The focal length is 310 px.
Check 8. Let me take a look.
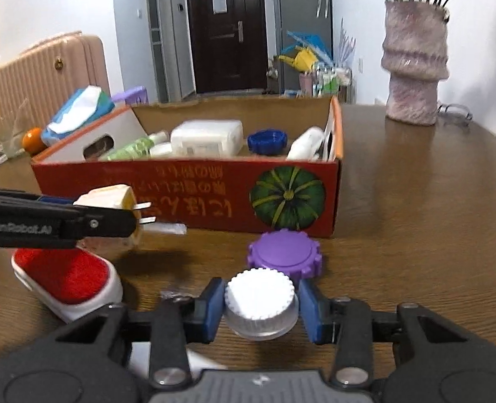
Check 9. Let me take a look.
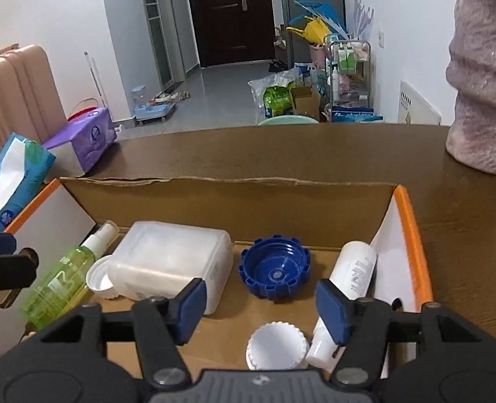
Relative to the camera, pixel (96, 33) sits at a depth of 215.2 cm.
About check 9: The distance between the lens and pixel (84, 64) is 232.4 cm.
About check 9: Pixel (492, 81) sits 24.4 cm from the camera.
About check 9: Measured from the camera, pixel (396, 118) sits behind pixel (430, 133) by 90.0 cm.
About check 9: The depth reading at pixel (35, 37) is 213.0 cm.
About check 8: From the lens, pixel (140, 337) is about 8.6 cm away.
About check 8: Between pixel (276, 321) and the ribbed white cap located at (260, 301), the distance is 1.1 cm.
